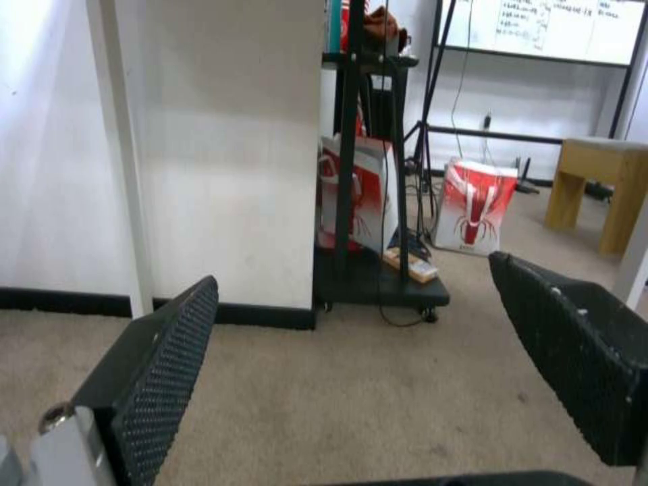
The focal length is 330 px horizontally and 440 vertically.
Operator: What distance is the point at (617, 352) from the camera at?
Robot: About 7.0cm from the camera.
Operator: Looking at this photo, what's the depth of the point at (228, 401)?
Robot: Looks like 70.5cm.
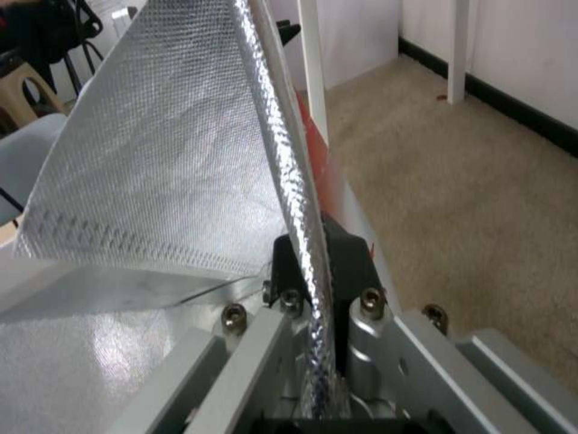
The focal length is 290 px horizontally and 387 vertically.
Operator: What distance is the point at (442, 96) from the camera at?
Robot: About 110.7cm from the camera.
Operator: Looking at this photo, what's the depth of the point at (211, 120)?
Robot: Looks like 15.4cm.
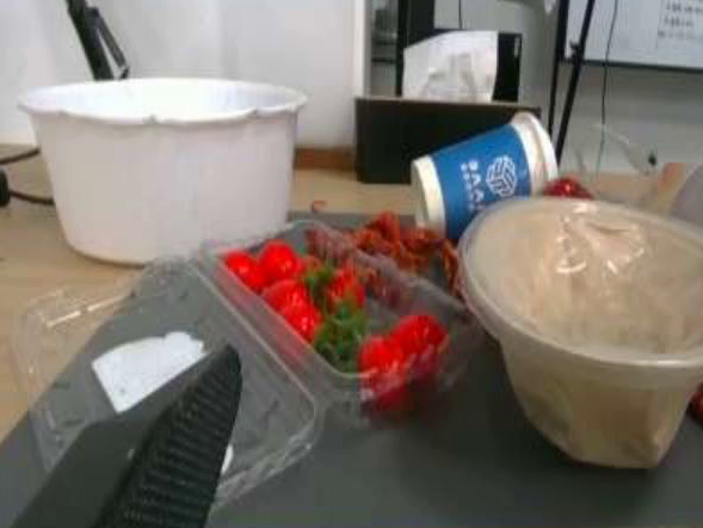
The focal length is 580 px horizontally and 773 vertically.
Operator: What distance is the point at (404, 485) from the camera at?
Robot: About 25.0cm from the camera.
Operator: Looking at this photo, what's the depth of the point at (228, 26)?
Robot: Looks like 77.3cm.
